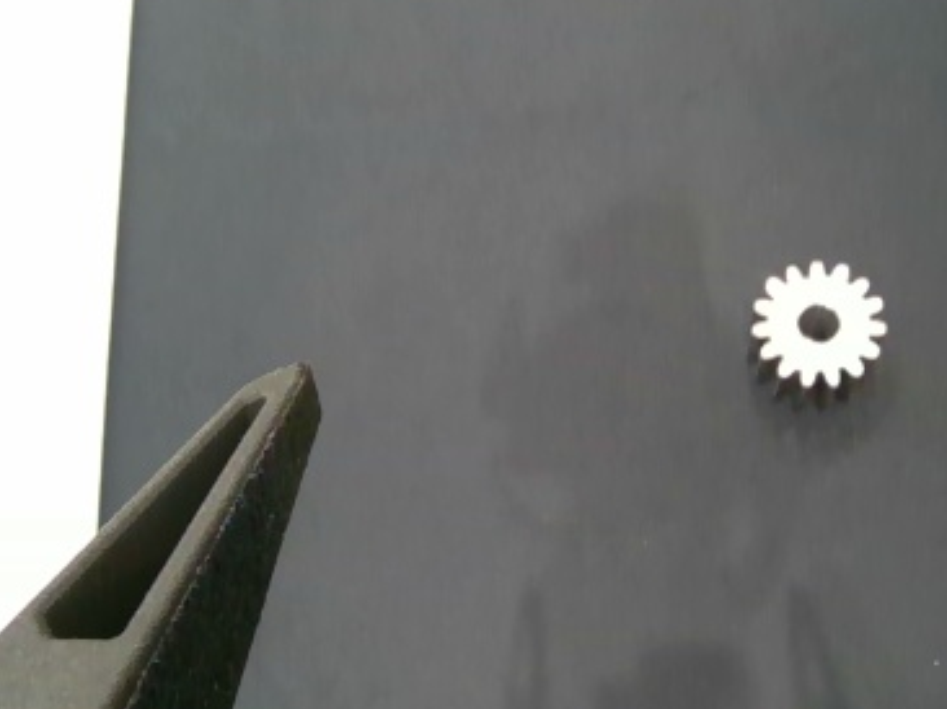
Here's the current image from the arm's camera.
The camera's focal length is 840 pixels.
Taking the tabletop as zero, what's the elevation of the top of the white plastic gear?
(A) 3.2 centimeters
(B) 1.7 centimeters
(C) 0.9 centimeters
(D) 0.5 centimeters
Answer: A
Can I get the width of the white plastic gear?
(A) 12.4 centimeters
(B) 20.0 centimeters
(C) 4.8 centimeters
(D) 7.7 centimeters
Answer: C
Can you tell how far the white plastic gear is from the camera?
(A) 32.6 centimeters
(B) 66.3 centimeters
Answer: A
